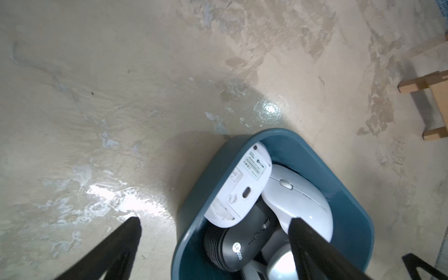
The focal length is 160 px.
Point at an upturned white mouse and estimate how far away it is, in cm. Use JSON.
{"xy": [242, 184], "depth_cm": 16.2}
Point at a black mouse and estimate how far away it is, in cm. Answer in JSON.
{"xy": [240, 244], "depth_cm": 17.0}
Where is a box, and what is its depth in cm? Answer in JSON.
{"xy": [349, 201], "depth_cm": 18.0}
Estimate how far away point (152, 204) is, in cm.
16.3
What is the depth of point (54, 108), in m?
0.129
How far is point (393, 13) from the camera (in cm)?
28.2
